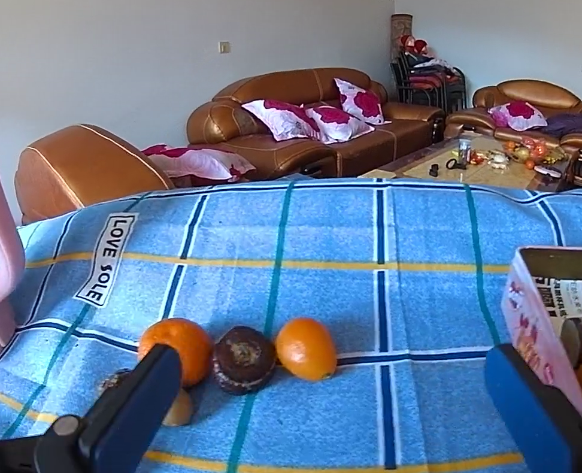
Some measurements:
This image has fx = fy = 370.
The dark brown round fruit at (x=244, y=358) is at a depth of 0.203 metres.
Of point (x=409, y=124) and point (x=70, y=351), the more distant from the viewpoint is point (x=409, y=124).
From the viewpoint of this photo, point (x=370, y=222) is 0.292 metres away.
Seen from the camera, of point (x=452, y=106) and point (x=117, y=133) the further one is point (x=452, y=106).
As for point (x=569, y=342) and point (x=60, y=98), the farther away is point (x=60, y=98).
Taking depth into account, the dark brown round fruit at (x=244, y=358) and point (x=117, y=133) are 2.287 metres apart.
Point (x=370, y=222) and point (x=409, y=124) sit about 2.919 metres from each other.
